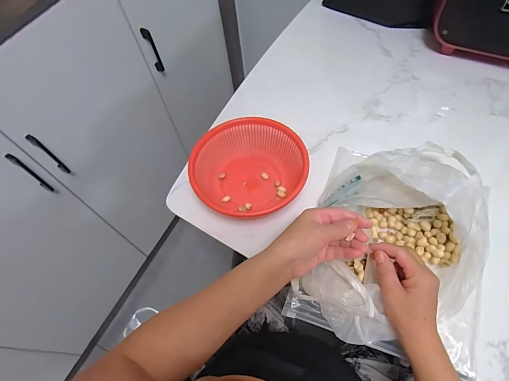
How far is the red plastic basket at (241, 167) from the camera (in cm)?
48.5
